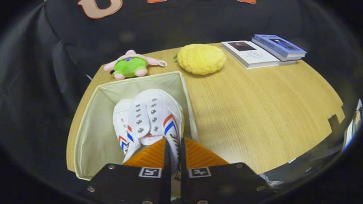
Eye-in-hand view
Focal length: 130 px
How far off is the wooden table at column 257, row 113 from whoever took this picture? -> 32.7 cm
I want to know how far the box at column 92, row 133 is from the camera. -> 21.3 cm
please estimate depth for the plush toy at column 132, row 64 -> 43.4 cm
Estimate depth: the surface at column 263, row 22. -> 61.0 cm
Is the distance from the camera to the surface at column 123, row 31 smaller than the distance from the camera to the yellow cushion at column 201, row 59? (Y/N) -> N
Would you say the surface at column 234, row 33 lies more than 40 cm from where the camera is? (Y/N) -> Y
